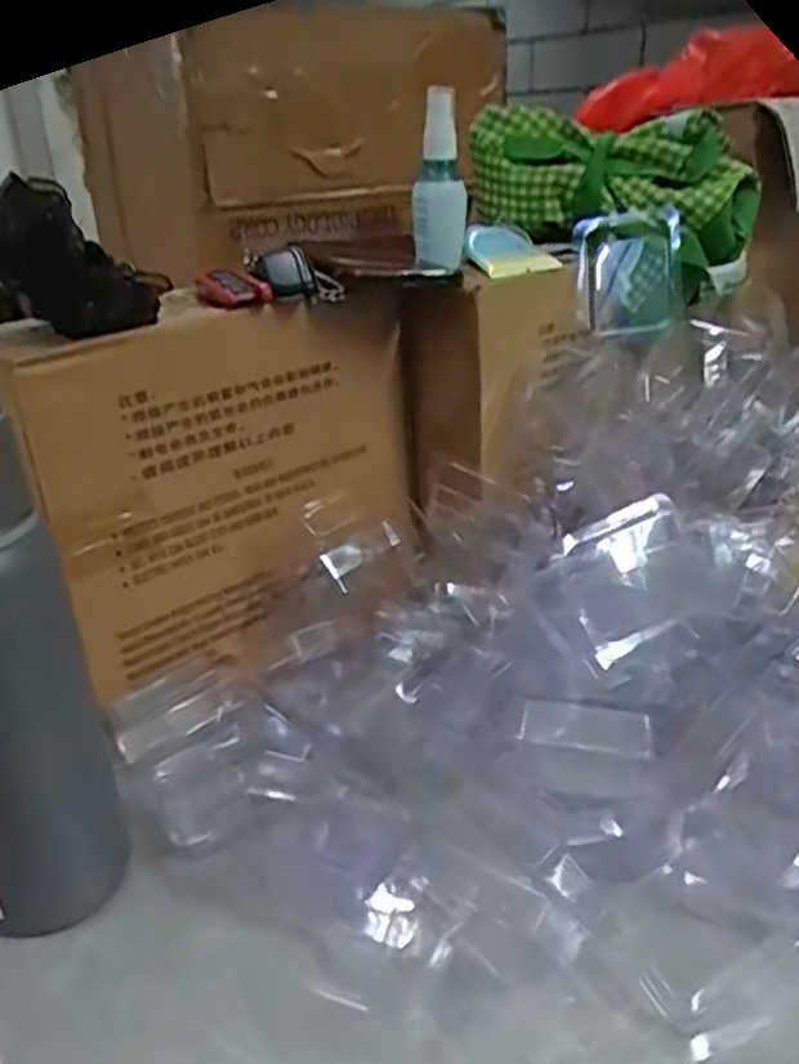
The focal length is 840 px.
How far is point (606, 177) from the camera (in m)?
0.615
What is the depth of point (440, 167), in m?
0.587
